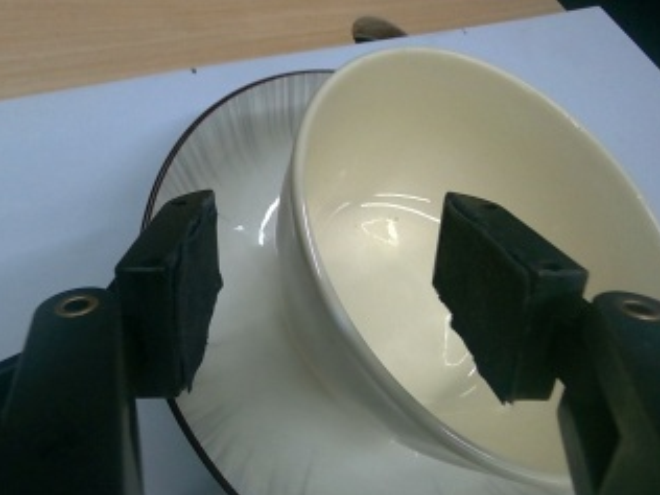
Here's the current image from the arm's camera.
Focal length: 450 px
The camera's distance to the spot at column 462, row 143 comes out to 16.9 cm.
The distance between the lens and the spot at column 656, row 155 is 33.5 cm.
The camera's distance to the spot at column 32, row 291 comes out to 13.3 cm.
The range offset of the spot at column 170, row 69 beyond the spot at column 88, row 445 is 16.9 cm.
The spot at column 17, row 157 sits 14.9 cm from the camera.
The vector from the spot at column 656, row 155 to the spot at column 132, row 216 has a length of 35.3 cm.
